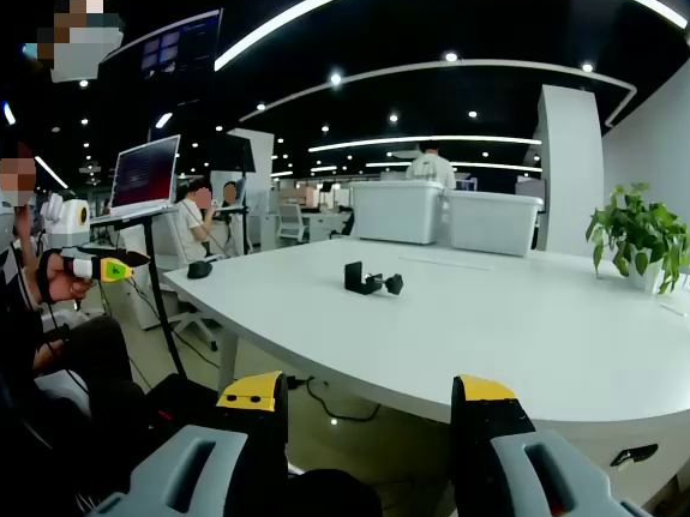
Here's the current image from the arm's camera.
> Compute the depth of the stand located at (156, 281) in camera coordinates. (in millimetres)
Estimated at 825 millimeters.
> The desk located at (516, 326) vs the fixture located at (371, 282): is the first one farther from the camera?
No.
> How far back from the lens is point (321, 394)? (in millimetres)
Approximately 1200 millimeters.
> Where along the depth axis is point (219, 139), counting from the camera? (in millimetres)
1775 millimeters or so.
